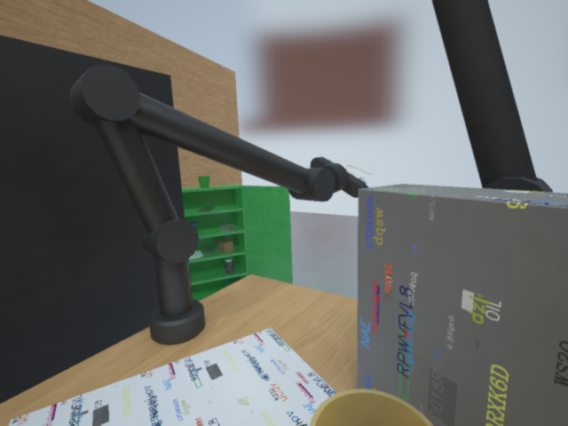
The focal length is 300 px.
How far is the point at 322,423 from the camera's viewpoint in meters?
0.17

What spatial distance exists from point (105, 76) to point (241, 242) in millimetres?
1982

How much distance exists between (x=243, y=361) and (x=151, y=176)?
26.1 centimetres

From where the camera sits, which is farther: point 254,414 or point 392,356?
point 254,414

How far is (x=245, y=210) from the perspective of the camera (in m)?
2.14

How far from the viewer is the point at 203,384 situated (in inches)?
13.39

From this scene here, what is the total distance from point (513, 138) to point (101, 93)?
0.43m

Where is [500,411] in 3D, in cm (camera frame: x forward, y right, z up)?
(18.9, 13.7, -12.6)

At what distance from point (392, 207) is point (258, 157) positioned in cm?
26.0

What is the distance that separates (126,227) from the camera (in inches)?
25.79

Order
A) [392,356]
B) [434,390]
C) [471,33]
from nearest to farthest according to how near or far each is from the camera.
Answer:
[434,390]
[392,356]
[471,33]

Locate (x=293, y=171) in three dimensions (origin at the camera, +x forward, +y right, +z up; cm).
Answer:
(49.4, 1.5, 6.8)

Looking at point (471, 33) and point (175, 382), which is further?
point (175, 382)

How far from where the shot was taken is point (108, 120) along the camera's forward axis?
334 millimetres

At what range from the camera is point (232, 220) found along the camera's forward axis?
232.7 cm

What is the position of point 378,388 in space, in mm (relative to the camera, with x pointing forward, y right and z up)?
(281, 89, -165)

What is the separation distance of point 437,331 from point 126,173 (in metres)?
0.36

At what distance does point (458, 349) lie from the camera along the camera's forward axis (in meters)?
0.21

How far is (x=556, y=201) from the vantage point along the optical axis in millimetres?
166

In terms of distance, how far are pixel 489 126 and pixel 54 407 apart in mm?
533

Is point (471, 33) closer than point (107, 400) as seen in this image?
Yes

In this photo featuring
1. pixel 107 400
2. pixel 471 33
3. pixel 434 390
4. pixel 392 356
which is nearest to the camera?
pixel 434 390

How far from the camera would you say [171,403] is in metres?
0.32
